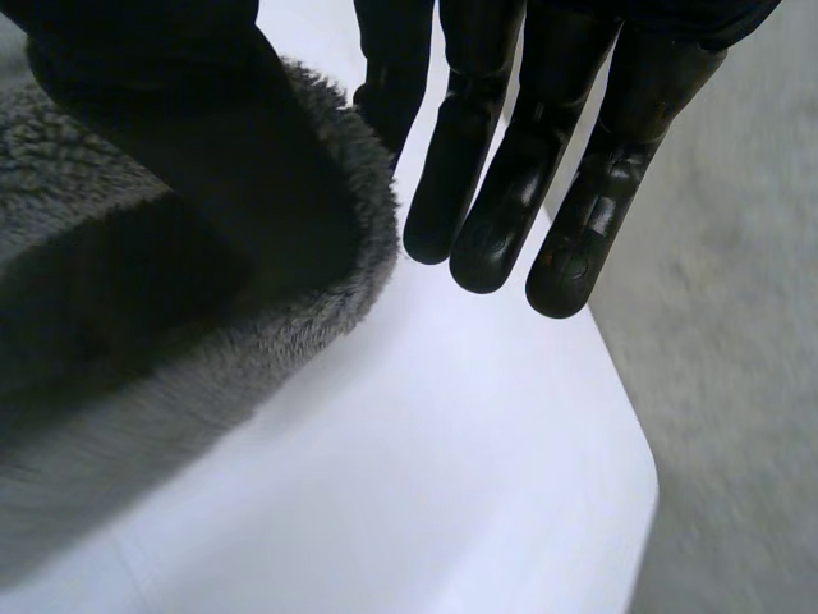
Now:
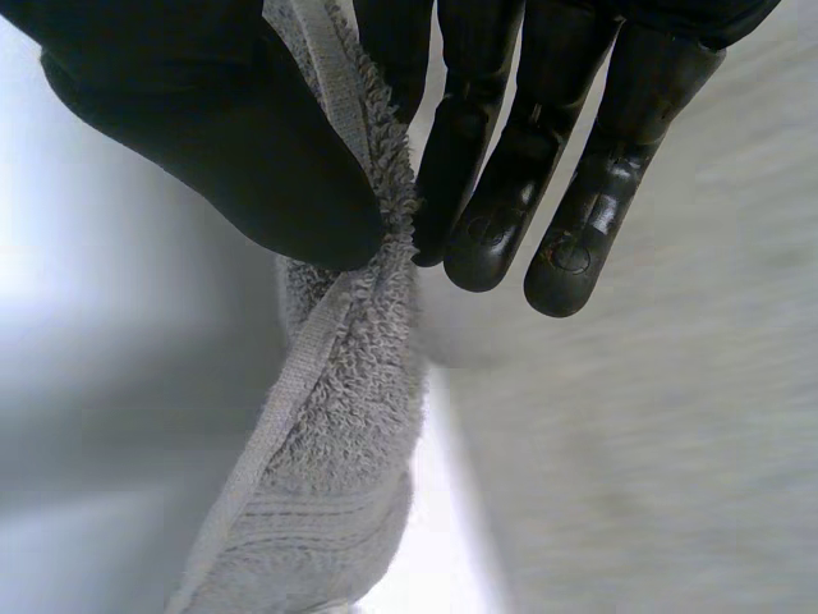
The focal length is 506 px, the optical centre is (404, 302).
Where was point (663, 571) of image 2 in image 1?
[779, 294]
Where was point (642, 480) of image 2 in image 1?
[755, 209]
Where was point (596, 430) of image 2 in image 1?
[701, 167]
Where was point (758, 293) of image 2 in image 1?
out of view
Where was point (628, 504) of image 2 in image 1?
[739, 237]
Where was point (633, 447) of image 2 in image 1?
[744, 176]
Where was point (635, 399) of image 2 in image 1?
[747, 123]
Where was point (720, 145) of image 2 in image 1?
out of view
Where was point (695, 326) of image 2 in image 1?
out of view
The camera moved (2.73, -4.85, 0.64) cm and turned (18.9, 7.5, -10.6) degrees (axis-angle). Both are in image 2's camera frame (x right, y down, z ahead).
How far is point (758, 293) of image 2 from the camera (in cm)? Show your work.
In image 1: out of view, so can't triangulate
Depth ≈ 48.6 cm
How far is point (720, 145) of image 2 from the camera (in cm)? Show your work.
In image 1: out of view, so can't triangulate
Depth ≈ 51.2 cm
